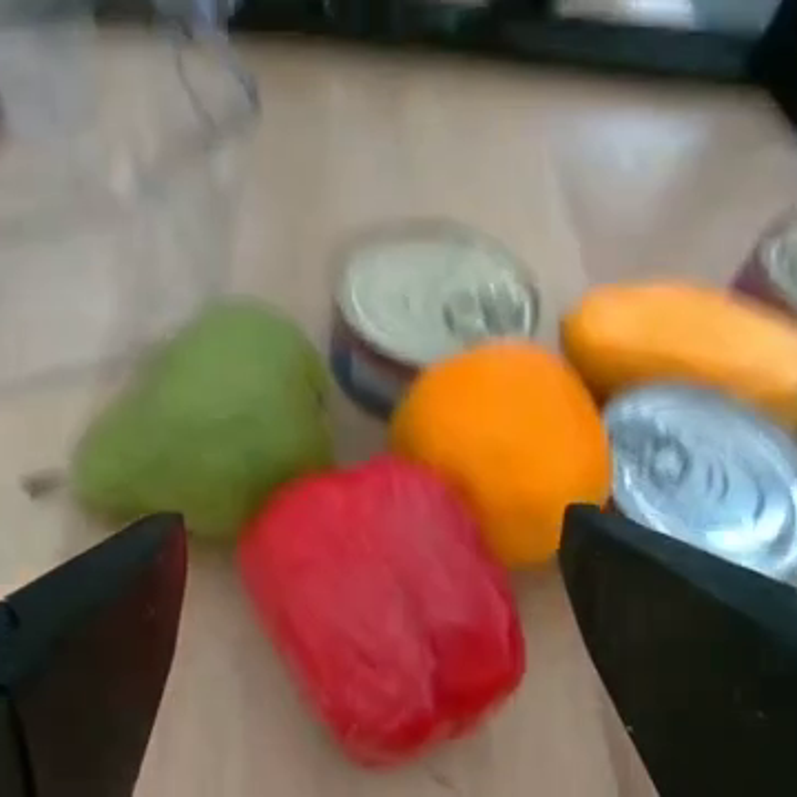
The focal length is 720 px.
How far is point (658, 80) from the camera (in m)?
0.522
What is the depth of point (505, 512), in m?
0.219
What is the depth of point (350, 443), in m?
0.292
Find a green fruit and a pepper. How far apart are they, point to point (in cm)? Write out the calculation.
Green fruit: at (213, 430), depth ≈ 23.0 cm
Pepper: at (370, 572), depth ≈ 18.6 cm
Offset in the image plane ≈ 5.8 cm
Depth offset = 23.0 - 18.6 = 4.4 cm
Straight-line distance = √(offset in the image plane² + depth offset²) = √(5.8² + 4.4²) = 7.3 cm
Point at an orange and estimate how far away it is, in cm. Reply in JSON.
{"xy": [499, 423], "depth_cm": 22.1}
